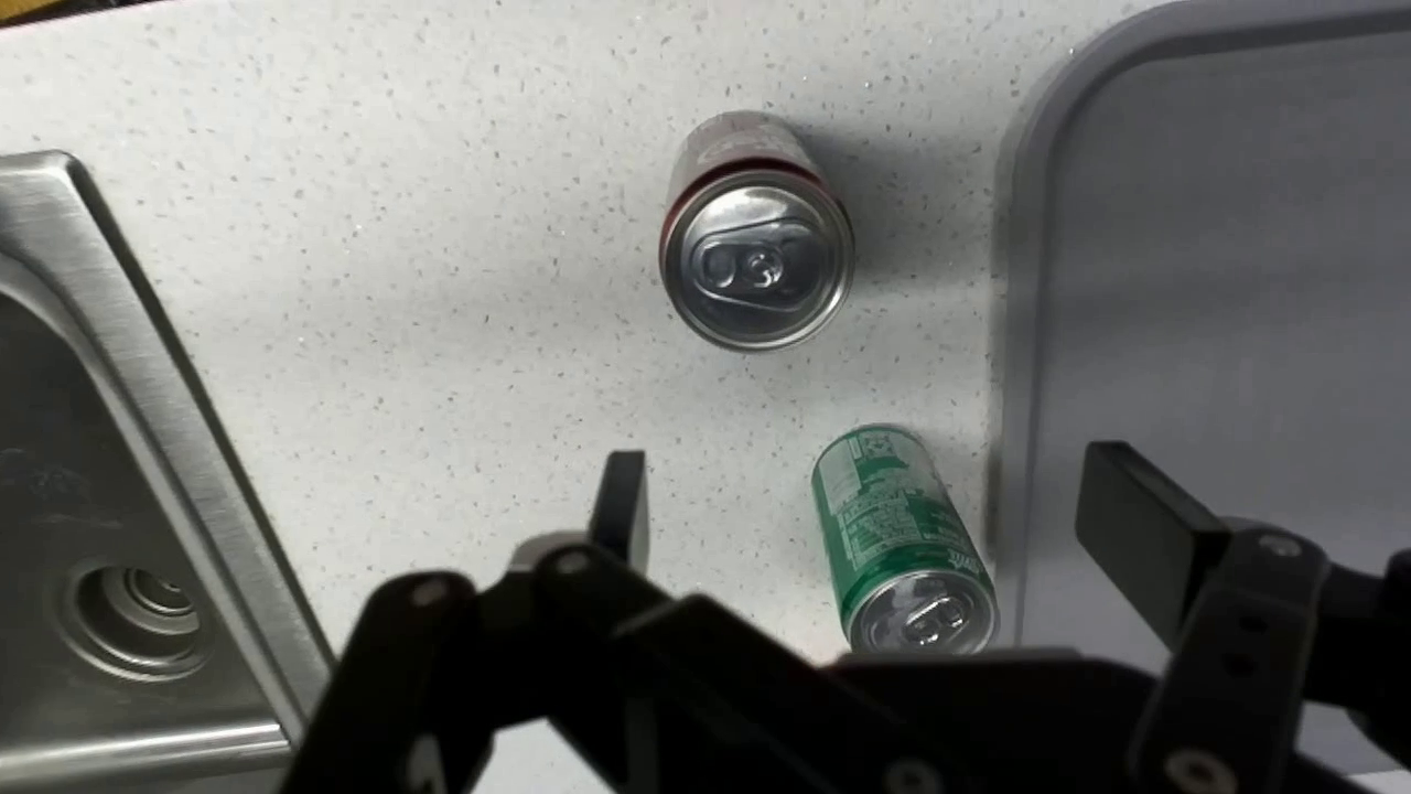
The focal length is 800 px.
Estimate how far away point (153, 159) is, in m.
0.31
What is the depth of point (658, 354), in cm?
35.2
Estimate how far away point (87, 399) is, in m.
0.43
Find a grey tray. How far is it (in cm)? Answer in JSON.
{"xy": [1207, 205], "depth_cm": 32.4}
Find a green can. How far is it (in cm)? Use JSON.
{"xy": [913, 586], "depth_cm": 28.1}
